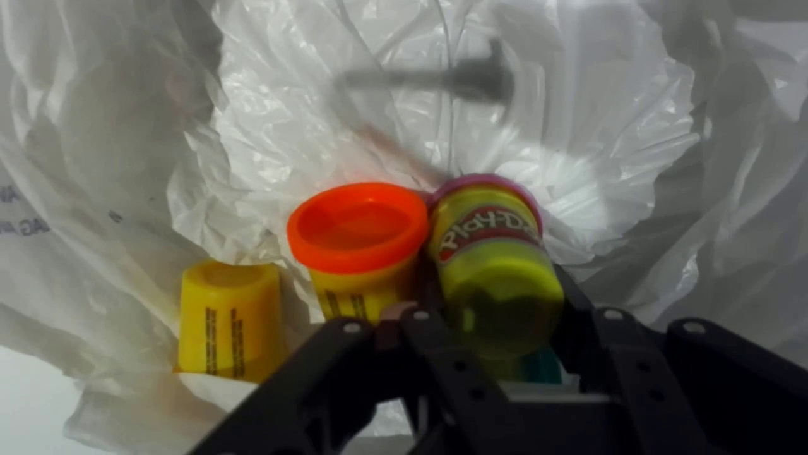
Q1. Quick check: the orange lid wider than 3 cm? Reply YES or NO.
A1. YES.

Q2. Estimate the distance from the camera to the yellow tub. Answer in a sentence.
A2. Relative to the camera, the yellow tub sits at a depth of 17.9 cm.

